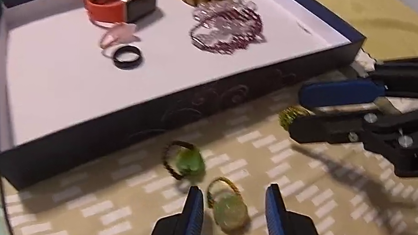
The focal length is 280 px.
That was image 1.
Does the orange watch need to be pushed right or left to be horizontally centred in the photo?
Right
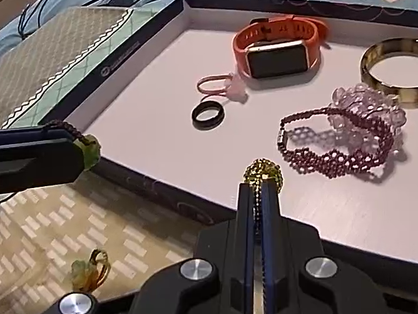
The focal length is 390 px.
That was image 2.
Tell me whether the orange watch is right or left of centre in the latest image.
Right
